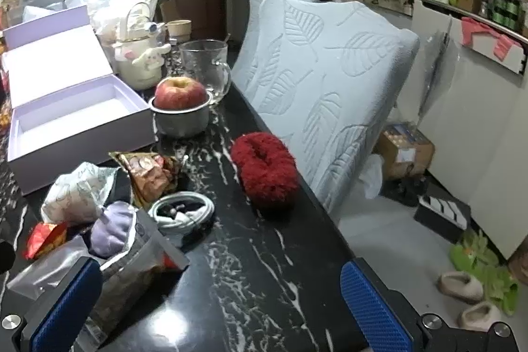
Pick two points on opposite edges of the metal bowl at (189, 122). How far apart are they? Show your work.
Real span ≈ 8.1 cm
Edges: (154, 119), (209, 112)
Span in the image = √((209 - 154)² + (119 - 112)²) = 55 px
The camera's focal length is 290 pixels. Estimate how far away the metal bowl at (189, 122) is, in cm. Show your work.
Depth = focal length × real span / span in the image = 290 × 8.1 / 55 = 42.7 cm
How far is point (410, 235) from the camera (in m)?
1.142
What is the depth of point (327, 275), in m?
0.247
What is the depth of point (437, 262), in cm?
100.0
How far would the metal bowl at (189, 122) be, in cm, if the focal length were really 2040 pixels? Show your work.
Depth = focal length × real span / span in the image = 2040 × 8.1 / 55 = 300.4 cm
